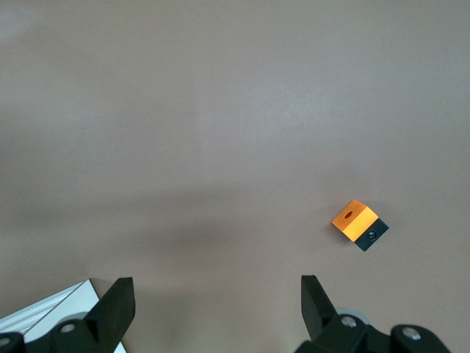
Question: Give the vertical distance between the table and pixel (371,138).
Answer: 0 millimeters.

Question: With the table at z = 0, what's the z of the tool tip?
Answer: 476 millimeters.

